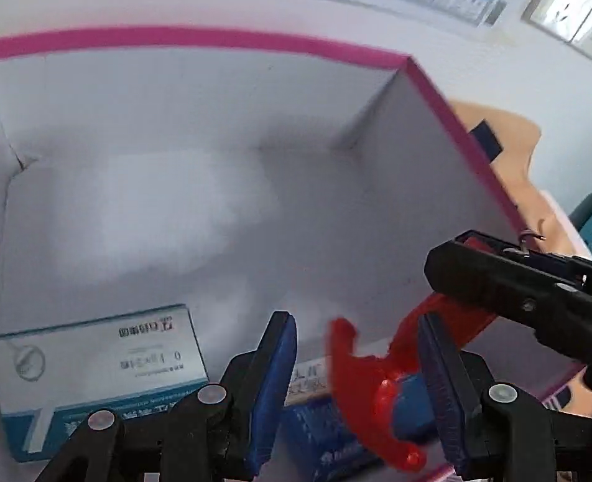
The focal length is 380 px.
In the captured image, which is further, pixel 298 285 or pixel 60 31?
pixel 298 285

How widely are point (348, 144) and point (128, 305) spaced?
0.219 metres

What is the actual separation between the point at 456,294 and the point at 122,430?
0.345 ft

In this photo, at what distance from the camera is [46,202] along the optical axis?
0.715 ft

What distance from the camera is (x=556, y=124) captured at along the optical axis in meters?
0.427

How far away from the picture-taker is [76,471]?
0.059 meters

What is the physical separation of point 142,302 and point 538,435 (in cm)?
20.4

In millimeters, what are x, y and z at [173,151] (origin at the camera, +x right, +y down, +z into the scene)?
(-92, -64, 269)

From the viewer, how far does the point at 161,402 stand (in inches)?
6.57

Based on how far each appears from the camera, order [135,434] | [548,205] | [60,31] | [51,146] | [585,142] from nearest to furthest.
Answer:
1. [135,434]
2. [60,31]
3. [51,146]
4. [548,205]
5. [585,142]

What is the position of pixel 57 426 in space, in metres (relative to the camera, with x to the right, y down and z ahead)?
(-0.118, 0.088, 0.142)

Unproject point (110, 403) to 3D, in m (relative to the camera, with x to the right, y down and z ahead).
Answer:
(-0.092, 0.077, 0.158)

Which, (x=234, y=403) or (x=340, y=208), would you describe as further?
(x=340, y=208)

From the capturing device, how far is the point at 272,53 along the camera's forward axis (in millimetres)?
220

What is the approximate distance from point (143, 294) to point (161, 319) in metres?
0.032

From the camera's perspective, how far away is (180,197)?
0.836 ft

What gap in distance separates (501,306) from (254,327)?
15.0 cm

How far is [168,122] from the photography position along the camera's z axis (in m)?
0.244

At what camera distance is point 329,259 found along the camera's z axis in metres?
0.264

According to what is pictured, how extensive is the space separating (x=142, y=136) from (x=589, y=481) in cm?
28.5

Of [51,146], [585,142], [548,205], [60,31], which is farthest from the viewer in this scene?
[585,142]

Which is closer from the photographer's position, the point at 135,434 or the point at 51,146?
the point at 135,434

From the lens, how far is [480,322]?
0.116 metres
